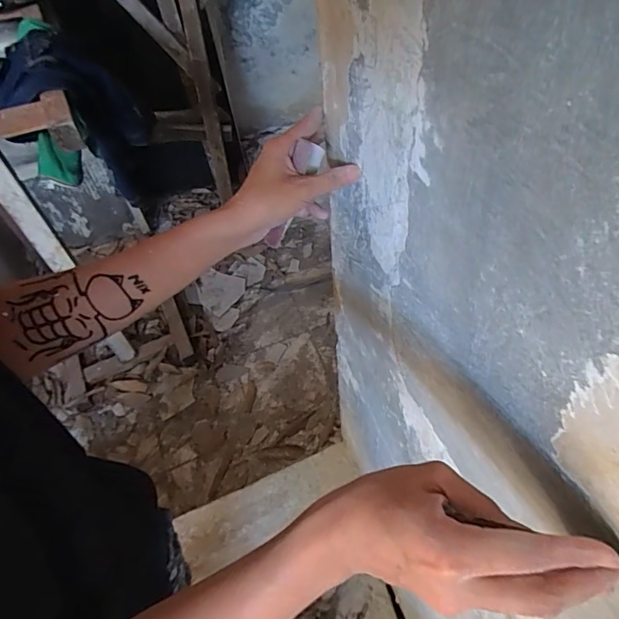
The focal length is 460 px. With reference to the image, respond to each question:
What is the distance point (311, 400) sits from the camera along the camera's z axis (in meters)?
1.704

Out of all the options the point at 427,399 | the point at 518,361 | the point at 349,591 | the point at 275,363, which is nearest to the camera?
the point at 518,361

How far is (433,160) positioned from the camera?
0.265m

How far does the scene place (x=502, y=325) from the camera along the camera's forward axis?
261 mm

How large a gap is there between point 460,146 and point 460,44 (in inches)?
2.00

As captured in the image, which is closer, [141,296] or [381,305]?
[141,296]

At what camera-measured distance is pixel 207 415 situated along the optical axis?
1707 millimetres

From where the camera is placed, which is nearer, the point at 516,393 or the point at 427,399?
the point at 516,393

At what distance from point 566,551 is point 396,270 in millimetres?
231

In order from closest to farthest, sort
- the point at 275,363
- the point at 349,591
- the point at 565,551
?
the point at 565,551 < the point at 349,591 < the point at 275,363

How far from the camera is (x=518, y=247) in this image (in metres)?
0.219

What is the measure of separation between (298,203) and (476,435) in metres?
0.236

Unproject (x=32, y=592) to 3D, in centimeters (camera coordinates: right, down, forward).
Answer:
(-16.1, 16.5, 31.2)

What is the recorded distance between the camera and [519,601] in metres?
0.222

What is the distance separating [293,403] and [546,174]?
1583 mm

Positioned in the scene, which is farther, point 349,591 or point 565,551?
point 349,591

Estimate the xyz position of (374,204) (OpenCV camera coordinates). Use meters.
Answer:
(0.057, -0.091, 0.382)

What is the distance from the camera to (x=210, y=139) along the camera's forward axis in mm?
1973

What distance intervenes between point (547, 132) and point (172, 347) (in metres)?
1.809

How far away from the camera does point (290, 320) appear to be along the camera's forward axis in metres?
1.913

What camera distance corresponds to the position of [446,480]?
0.844 ft

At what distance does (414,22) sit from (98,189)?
2060 millimetres

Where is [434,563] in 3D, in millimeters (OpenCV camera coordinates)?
(60, 119, 224)
